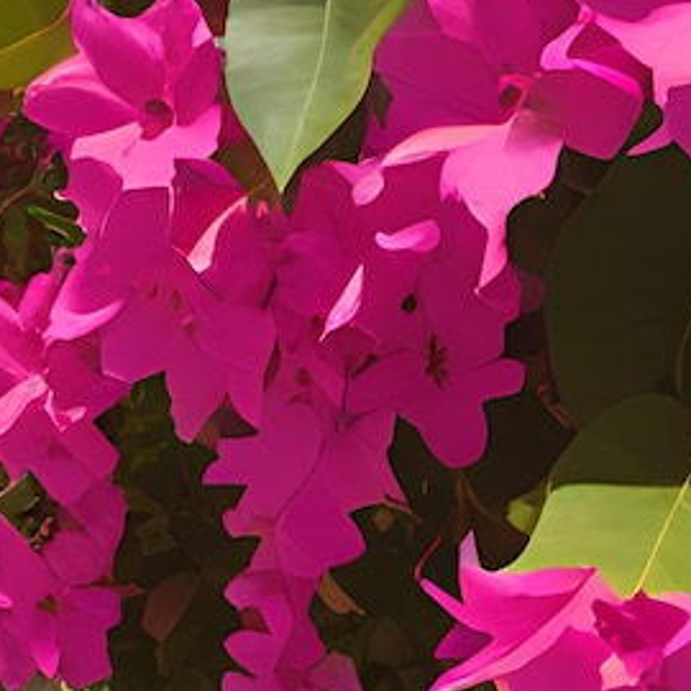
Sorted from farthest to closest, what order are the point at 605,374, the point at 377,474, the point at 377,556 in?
the point at 377,556 > the point at 377,474 > the point at 605,374

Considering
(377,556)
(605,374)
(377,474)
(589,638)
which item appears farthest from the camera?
(377,556)

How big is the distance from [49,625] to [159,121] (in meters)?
0.33

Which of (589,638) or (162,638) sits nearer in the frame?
(589,638)

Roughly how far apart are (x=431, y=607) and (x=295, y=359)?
8.1 inches

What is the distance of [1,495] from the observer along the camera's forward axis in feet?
3.22

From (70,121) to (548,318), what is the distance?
0.52 ft

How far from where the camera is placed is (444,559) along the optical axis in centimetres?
67

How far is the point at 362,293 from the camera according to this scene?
550 millimetres

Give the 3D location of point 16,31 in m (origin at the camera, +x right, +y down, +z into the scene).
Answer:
(-0.10, -0.10, 0.63)

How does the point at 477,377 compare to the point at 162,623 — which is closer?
the point at 477,377

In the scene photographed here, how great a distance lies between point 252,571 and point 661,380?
24 cm

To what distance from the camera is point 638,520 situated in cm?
44

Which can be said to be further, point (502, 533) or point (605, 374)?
point (502, 533)

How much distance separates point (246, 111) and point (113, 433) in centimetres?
48

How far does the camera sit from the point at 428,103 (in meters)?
0.51

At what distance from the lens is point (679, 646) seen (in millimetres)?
404

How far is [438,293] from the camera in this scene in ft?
1.85

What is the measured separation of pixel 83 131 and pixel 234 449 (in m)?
0.10

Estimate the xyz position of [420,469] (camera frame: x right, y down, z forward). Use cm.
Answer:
(3, 4, 69)

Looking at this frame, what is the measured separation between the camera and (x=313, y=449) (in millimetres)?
590

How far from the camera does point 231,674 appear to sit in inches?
28.8

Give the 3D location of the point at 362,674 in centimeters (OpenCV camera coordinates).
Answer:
(1, 13, 81)
